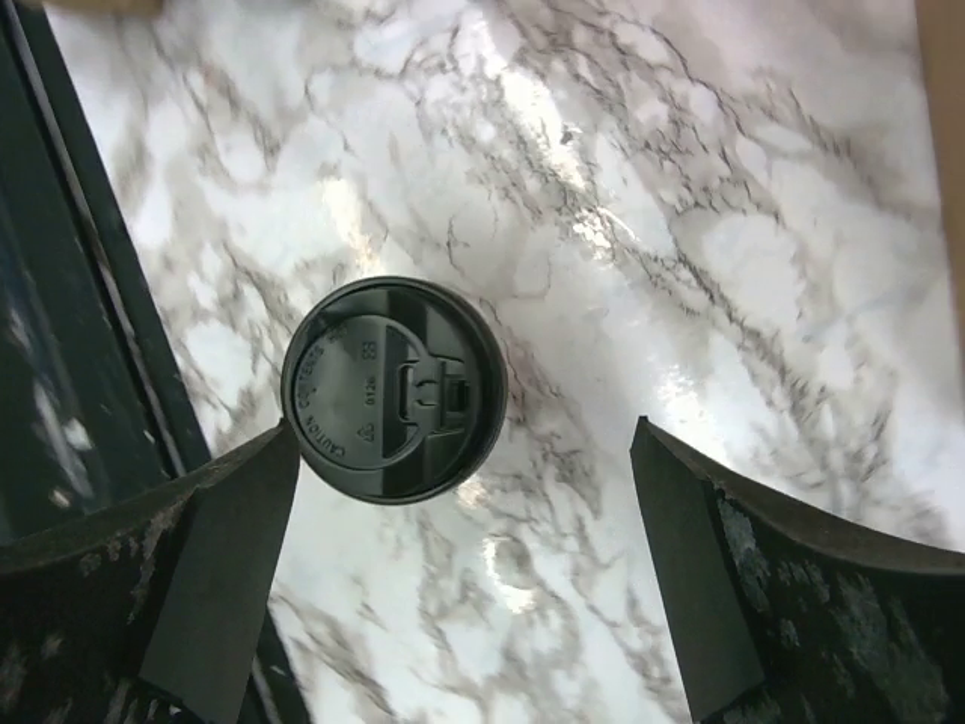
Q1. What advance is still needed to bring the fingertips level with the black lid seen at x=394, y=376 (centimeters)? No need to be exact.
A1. 6 cm

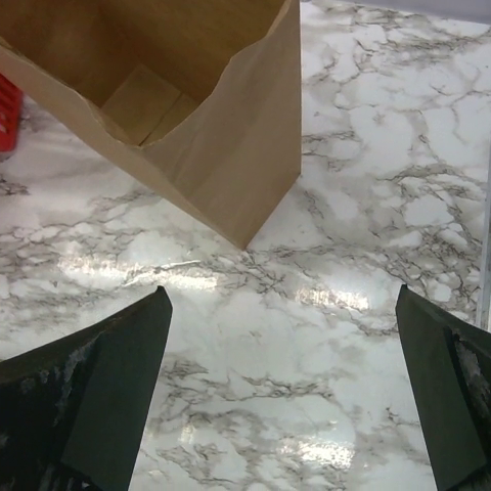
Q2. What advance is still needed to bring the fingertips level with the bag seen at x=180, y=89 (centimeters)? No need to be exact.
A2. 40 cm

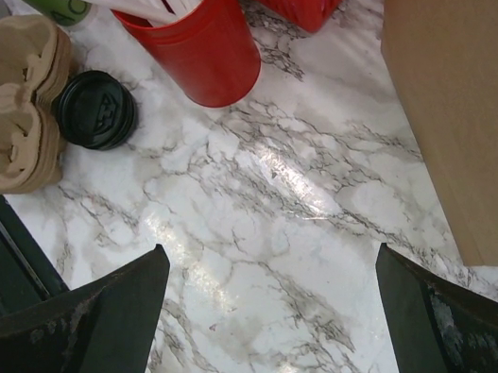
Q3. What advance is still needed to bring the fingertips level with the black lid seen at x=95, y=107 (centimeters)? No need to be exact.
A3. 31 cm

